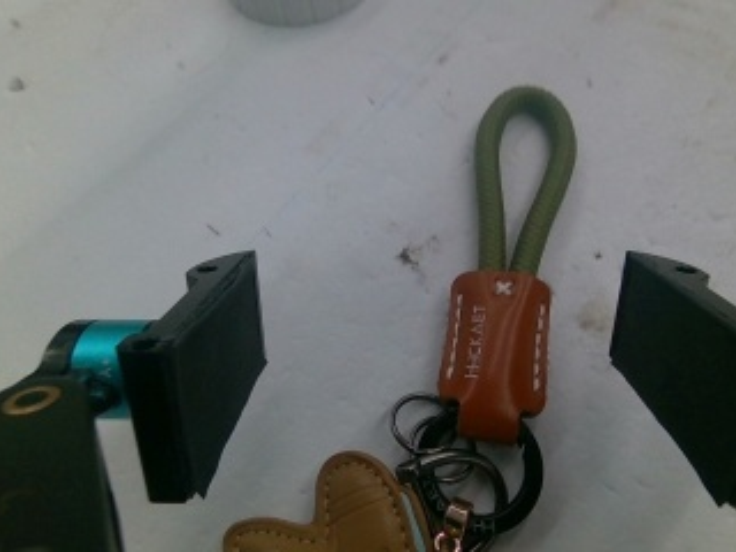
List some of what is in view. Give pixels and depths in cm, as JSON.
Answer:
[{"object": "keychain", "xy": [493, 346], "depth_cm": 11.3}, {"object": "tan leather charm", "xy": [343, 507], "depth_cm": 10.5}]

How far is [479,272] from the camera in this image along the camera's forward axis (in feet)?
0.401

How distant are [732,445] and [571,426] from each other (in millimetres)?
51

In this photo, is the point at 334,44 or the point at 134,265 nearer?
the point at 134,265

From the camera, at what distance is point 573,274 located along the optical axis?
131 mm

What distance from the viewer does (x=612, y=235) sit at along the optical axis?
0.443 feet

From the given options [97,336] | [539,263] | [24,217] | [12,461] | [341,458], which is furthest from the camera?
[24,217]

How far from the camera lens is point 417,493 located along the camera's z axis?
0.107m

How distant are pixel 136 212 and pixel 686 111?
17.2 centimetres

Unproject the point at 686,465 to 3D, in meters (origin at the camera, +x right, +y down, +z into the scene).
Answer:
(0.073, 0.043, 0.109)

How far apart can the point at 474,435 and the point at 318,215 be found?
75 millimetres

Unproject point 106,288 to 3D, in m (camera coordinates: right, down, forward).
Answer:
(-0.073, 0.004, 0.144)

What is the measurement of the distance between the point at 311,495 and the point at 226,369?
0.048 m

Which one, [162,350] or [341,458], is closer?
[162,350]

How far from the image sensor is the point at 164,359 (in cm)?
6.7

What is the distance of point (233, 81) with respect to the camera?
0.173 meters

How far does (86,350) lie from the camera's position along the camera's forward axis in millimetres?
77

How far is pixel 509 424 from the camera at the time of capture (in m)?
0.108
